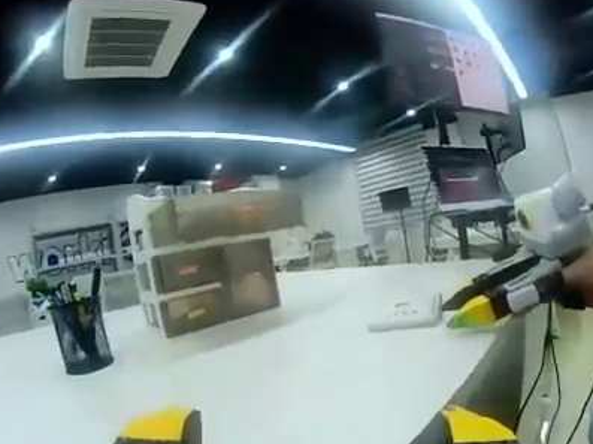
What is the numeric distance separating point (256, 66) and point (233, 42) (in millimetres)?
503

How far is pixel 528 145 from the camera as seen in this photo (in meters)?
3.826

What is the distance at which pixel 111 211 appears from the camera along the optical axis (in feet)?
15.723

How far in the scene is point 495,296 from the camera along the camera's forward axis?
9.68 inches

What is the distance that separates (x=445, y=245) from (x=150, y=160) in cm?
465.5

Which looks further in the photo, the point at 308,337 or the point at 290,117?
the point at 290,117

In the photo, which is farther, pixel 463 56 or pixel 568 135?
pixel 568 135

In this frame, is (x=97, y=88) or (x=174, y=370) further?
(x=97, y=88)

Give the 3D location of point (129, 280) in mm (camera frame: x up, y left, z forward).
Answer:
(-371, 1177, 1958)

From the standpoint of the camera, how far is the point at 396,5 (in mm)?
2325

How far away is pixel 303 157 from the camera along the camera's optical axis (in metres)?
6.141

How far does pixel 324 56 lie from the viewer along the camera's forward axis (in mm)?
3160

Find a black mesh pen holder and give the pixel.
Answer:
(81, 331)

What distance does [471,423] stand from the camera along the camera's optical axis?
0.255 ft

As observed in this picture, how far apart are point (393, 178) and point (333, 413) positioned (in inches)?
224.55

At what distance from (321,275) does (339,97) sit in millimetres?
3730

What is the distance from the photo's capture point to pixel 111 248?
4.578m

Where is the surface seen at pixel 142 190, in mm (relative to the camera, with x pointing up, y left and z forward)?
(645, 2835, 5325)

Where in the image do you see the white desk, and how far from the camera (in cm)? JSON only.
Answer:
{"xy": [281, 393], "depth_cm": 22.7}
